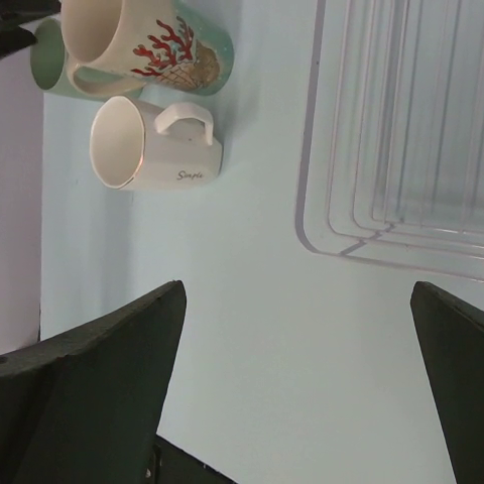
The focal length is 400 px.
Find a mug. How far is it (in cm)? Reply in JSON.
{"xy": [147, 146], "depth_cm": 33.7}
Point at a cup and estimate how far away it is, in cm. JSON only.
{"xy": [48, 55], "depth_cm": 44.4}
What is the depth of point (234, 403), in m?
0.449
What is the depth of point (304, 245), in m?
0.388
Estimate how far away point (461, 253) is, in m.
0.310
